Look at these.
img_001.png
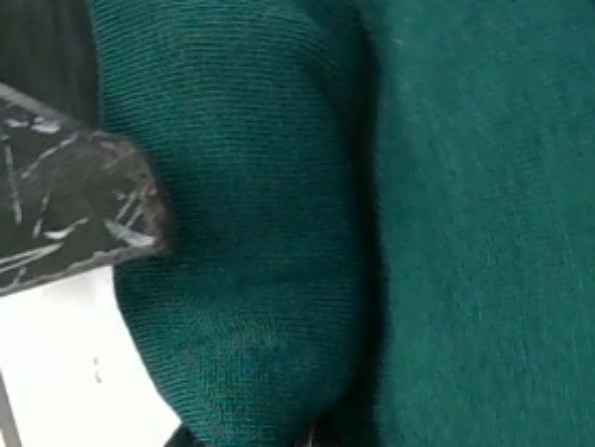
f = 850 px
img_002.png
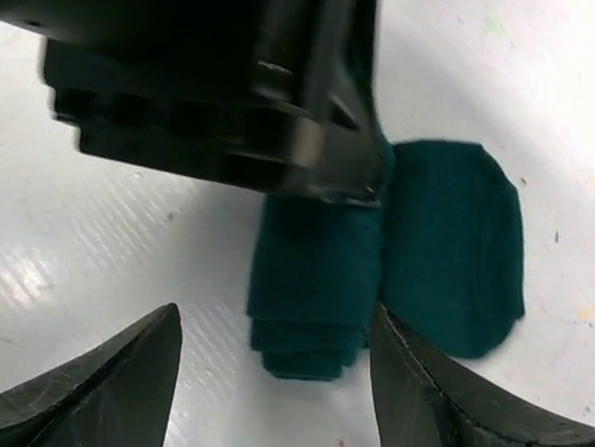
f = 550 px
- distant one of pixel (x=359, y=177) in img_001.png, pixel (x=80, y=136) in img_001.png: Pixel (x=359, y=177) in img_001.png.
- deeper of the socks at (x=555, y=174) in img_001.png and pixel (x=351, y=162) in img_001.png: Pixel (x=351, y=162) in img_001.png.
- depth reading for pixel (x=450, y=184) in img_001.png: 11.1 centimeters.
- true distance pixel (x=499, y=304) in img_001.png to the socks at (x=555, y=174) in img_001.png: 1.7 centimeters.
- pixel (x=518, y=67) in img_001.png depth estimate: 10.4 centimeters.
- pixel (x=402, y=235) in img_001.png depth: 11.9 centimeters.
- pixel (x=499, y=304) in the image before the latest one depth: 10.6 centimeters.
